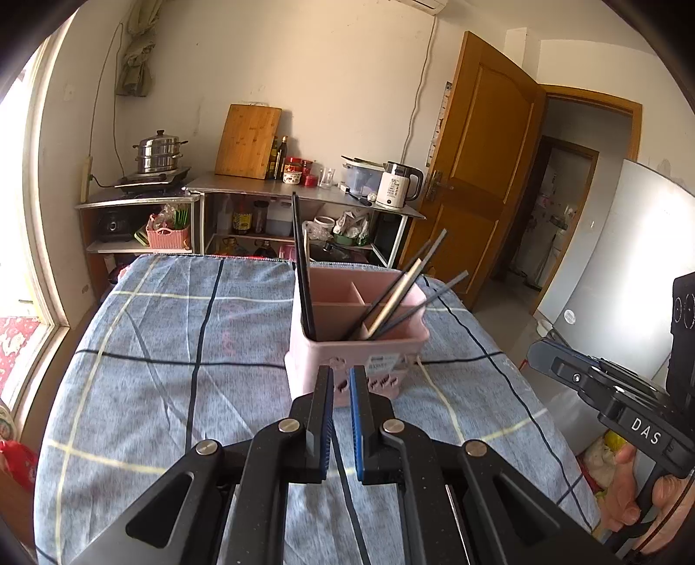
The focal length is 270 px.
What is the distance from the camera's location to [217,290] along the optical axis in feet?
1.468

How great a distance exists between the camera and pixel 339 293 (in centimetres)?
32.7

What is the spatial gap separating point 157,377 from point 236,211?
1.319m

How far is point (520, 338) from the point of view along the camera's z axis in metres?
1.984

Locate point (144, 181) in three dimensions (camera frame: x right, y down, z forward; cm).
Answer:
(-91.4, -56.2, 87.2)

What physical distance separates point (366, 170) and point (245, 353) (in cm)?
129.4

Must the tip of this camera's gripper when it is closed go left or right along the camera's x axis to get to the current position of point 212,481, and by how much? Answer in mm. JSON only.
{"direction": "left", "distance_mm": 35}

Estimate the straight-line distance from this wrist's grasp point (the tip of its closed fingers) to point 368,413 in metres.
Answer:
0.047

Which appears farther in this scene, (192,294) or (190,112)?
(190,112)

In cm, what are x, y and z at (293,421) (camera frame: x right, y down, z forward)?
(-1.7, 3.8, 8.1)

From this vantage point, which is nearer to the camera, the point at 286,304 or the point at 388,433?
the point at 388,433

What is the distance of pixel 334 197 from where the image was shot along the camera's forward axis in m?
1.247

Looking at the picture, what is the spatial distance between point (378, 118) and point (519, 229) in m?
2.376

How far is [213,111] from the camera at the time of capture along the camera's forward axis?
1097 mm

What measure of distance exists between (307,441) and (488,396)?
39.9 centimetres

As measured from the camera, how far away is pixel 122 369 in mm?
256

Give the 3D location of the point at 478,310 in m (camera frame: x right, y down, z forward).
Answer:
(1.187, 0.057, 2.168)

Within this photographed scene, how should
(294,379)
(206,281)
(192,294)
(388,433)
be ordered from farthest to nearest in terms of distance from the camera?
(206,281), (192,294), (294,379), (388,433)

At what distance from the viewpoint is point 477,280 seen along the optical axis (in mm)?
1849

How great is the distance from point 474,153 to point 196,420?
1.696 m

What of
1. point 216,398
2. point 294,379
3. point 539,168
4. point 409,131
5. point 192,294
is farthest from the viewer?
point 539,168

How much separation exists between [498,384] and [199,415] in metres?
0.455

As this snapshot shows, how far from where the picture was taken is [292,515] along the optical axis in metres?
0.190

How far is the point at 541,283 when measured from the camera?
10.597 feet

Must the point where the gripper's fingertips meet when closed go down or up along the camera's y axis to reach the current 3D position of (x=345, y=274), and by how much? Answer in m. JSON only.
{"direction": "up", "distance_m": 0.071}

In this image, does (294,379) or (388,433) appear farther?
(294,379)

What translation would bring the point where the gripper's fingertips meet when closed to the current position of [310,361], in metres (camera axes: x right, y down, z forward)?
(-0.033, 0.023, 0.132)
